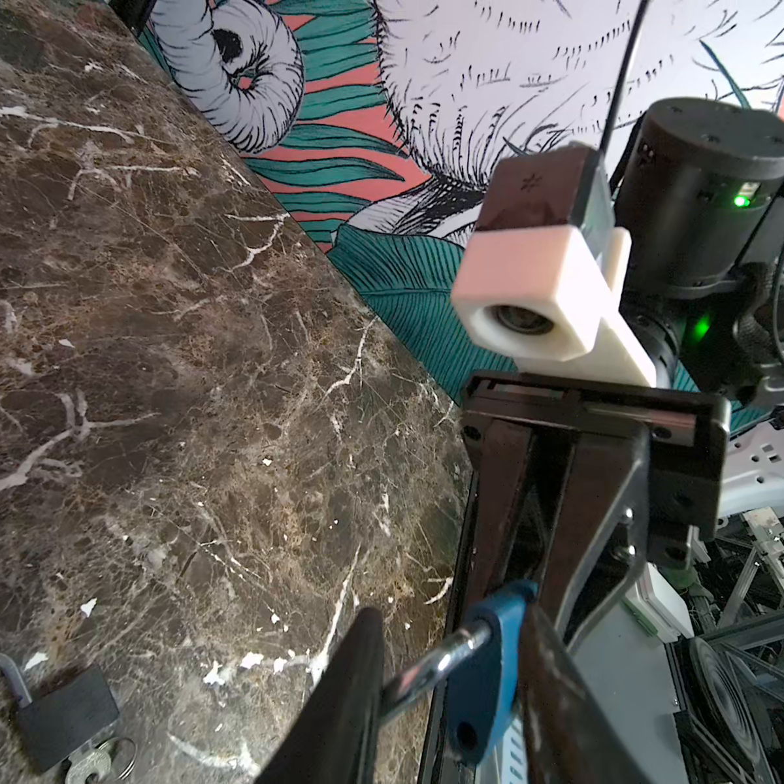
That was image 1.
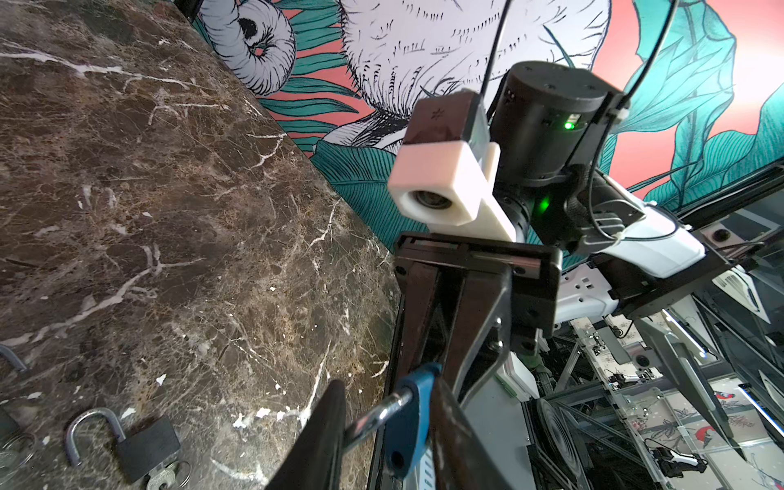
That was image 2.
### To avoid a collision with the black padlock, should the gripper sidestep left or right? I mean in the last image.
right

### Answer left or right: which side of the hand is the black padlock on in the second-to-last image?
left

